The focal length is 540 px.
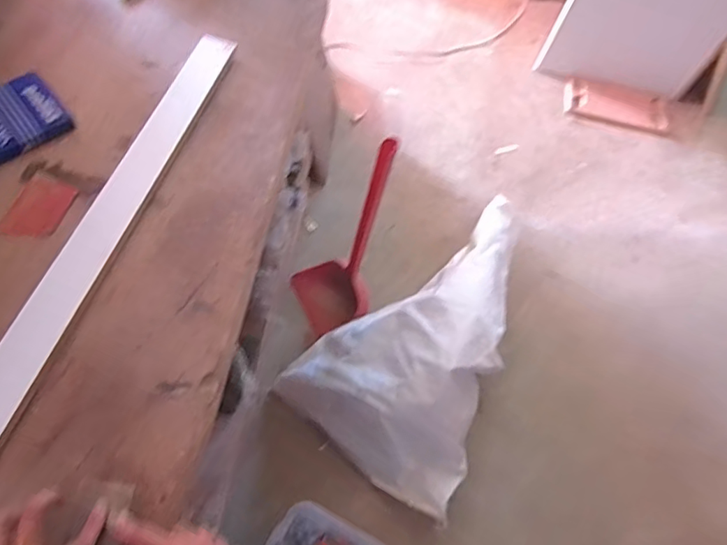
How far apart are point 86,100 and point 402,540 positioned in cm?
124.4

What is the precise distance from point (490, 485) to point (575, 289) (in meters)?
0.731

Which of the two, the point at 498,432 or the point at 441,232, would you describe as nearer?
the point at 498,432

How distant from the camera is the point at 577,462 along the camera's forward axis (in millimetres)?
1519

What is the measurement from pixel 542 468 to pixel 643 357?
23.29 inches

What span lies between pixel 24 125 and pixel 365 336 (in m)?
0.905

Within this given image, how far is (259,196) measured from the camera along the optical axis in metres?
0.800

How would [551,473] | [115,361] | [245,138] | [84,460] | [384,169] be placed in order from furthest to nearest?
[551,473], [384,169], [245,138], [115,361], [84,460]

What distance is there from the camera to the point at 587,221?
1.967 metres

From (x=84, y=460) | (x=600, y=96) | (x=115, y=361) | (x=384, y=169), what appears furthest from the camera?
(x=600, y=96)

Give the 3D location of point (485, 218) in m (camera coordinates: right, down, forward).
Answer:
(0.321, -0.151, 1.508)

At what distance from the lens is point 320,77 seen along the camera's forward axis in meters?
1.713

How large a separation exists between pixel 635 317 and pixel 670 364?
0.559ft

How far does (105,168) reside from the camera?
0.800 m

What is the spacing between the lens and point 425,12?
249.7 centimetres

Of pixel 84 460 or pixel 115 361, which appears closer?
pixel 84 460

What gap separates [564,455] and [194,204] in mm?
1228

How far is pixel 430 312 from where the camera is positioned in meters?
1.321

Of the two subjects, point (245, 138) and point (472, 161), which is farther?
point (472, 161)

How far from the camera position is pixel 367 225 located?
1335mm

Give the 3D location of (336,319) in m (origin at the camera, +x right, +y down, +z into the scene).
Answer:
(-0.087, 0.134, 1.591)

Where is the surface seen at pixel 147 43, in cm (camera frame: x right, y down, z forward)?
(-40.8, -43.1, 93.7)

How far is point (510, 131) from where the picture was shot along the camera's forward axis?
2.165 m
